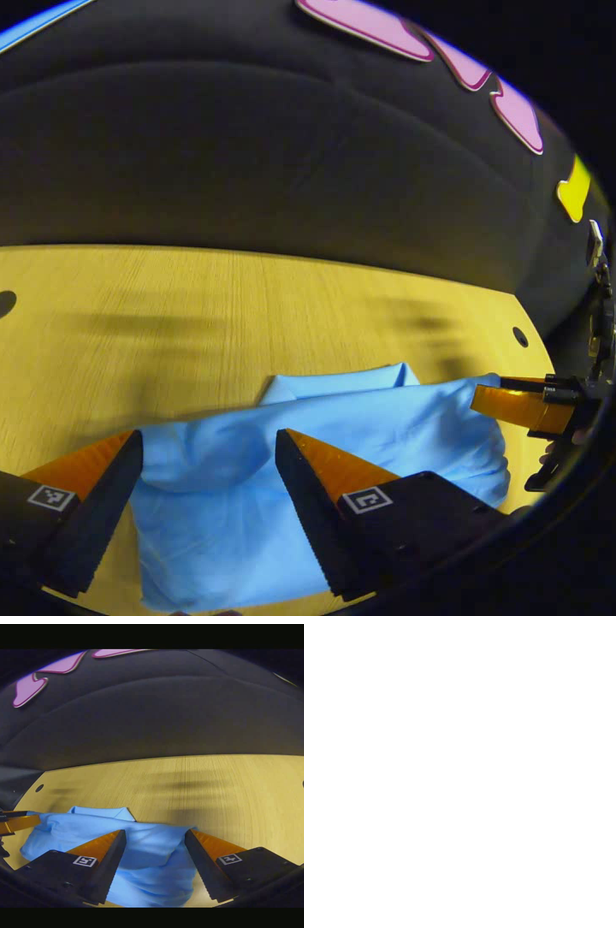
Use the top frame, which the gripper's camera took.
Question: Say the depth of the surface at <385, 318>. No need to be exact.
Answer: Around 346 millimetres.

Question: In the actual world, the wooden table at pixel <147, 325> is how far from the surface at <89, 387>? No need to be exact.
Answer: Around 89 millimetres.

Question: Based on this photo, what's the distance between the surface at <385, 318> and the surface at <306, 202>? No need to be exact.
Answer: Around 186 millimetres.

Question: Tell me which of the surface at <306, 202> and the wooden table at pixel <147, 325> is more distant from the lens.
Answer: The surface at <306, 202>.

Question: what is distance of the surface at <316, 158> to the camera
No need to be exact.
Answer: Around 215 millimetres.

